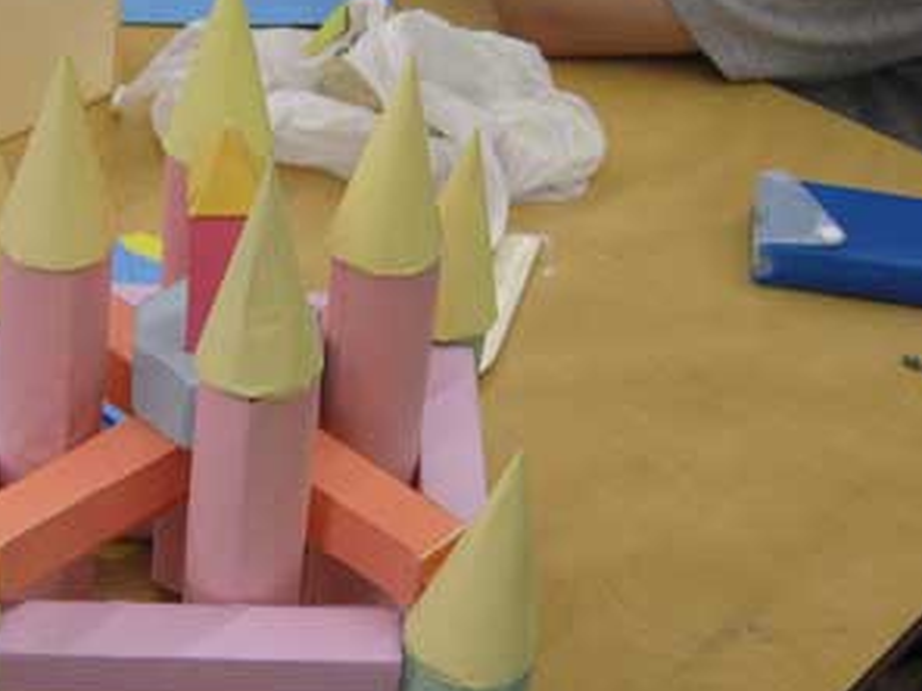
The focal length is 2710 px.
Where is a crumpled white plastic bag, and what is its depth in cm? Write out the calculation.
Pixel: (450, 98)
Edge pixels: (151, 60), (605, 141)
Size in the image = sqrt((605 - 151)**2 + (141 - 60)**2) = 461 px
Actual size ~ 22.0 cm
Depth = focal length * actual size / size in the image = 2710 * 22.0 / 461 = 129.3 cm
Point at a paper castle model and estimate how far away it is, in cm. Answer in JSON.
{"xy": [235, 499], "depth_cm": 91.3}
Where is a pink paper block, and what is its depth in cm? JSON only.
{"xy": [200, 652], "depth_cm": 90.8}
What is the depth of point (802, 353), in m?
1.185
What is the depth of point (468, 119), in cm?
126.7
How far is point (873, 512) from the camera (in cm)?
110.1
